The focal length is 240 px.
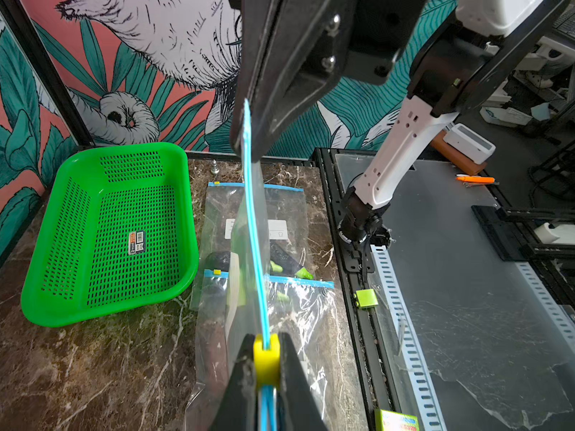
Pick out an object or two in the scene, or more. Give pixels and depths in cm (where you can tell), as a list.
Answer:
- blue zipper strip (254, 239)
- yellow plastic slider (267, 352): 8.1 cm

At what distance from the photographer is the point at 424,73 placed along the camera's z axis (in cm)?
32.5

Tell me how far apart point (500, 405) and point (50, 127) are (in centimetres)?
115.3

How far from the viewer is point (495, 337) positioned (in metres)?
0.539

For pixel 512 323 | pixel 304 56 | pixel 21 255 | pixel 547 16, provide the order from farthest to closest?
pixel 512 323 > pixel 21 255 > pixel 547 16 > pixel 304 56

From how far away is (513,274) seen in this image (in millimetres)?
639

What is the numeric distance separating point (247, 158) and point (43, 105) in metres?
0.820

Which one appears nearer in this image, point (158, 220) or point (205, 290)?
point (205, 290)

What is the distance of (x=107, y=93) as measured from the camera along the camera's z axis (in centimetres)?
62.0

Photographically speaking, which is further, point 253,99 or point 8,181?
point 8,181

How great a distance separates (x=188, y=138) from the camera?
744 millimetres

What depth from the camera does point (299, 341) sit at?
1.529ft

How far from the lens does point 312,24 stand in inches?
3.29

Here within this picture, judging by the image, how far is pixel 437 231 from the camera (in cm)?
68.1

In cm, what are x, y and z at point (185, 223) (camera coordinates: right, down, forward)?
(-22.1, 1.6, 50.3)

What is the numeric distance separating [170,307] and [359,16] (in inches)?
19.86

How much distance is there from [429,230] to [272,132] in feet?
2.270

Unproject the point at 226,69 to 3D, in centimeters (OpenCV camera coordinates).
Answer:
(-15.5, -34.7, 59.4)
